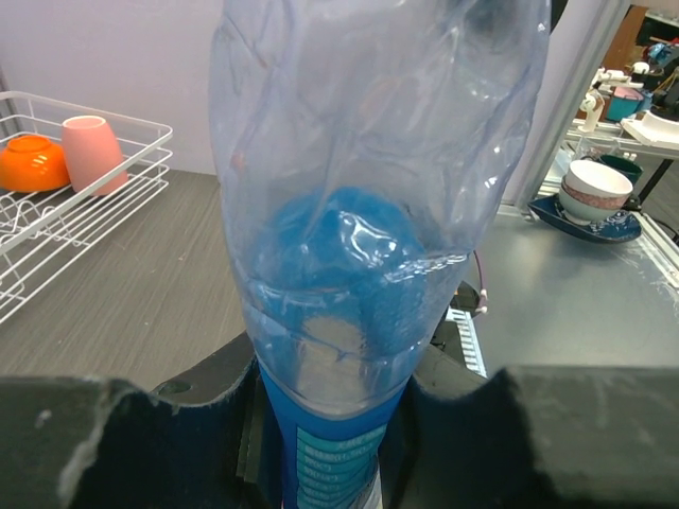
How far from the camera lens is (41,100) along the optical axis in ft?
2.52

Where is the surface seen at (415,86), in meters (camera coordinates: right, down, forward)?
(0.013, -0.029, 0.070)

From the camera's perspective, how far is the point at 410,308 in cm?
7.6

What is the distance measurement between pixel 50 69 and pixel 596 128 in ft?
4.44

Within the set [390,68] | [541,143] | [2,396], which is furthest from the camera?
[541,143]

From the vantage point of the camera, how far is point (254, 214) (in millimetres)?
79

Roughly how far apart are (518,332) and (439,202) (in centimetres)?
56.2

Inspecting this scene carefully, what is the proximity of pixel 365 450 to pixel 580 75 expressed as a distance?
31.19 inches

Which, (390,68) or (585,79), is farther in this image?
(585,79)

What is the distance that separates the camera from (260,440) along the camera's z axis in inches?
3.02

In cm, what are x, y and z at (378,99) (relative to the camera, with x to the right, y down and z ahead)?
(0.6, -2.7, 7.0)

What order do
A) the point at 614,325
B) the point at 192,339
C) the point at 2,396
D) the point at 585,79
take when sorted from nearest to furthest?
1. the point at 2,396
2. the point at 192,339
3. the point at 614,325
4. the point at 585,79

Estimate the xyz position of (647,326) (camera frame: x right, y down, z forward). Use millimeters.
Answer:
(460, 104, 617)

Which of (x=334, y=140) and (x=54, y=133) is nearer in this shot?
(x=334, y=140)

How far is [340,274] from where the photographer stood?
0.232ft

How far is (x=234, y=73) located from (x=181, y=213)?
2.149ft

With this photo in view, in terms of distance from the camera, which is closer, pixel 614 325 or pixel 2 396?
pixel 2 396

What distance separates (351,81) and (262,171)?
0.02 m

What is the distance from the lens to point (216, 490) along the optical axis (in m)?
0.06

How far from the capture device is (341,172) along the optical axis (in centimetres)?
7.3

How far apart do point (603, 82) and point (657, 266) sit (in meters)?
0.72

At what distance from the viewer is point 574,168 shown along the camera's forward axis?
77.0 cm

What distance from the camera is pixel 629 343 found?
584 mm
